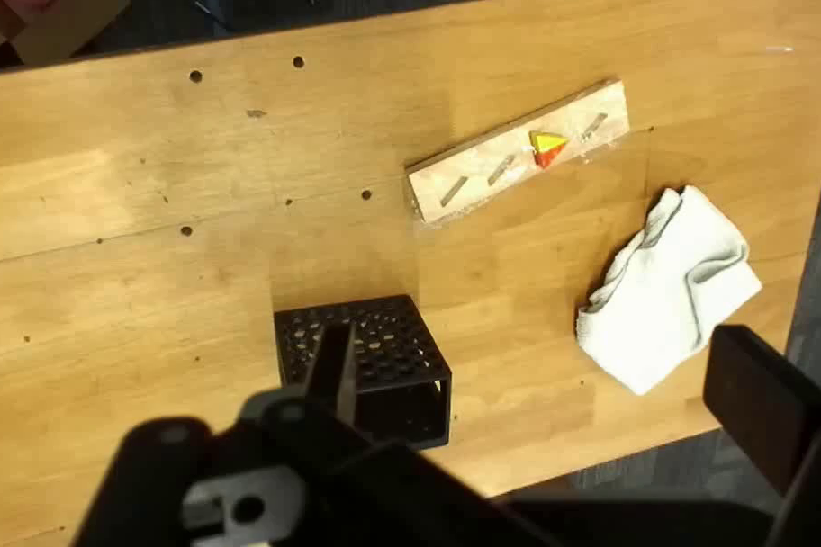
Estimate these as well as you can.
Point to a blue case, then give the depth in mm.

No blue case in view

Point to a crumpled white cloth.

<662, 298>

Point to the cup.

Can't see any cup

